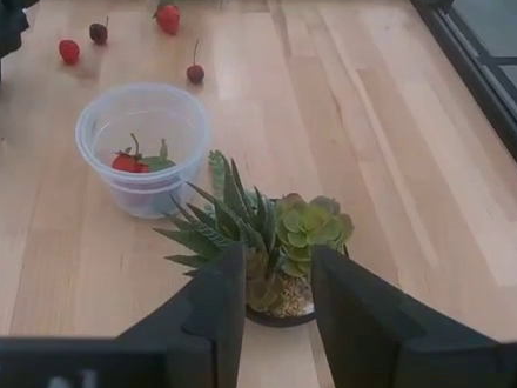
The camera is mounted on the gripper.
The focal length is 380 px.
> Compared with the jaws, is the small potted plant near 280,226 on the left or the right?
Right.
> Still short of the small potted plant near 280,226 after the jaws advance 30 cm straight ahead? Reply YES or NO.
NO.
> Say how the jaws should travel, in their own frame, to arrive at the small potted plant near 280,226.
1.7 cm right, 5.2 cm down, 15.6 cm forward.
